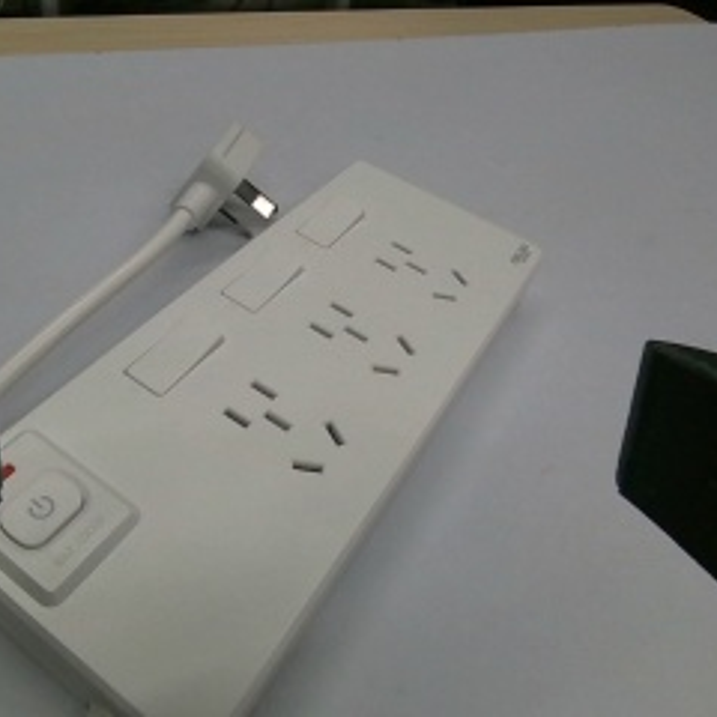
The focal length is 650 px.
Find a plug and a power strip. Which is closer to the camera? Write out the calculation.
Plug: pixel (219, 183), depth ~ 24.3 cm
Power strip: pixel (210, 461), depth ~ 16.6 cm
Compare the depths: 16.6 < 24.3
Closer: power strip
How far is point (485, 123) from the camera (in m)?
0.36
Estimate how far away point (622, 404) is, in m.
0.23
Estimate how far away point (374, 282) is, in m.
0.22
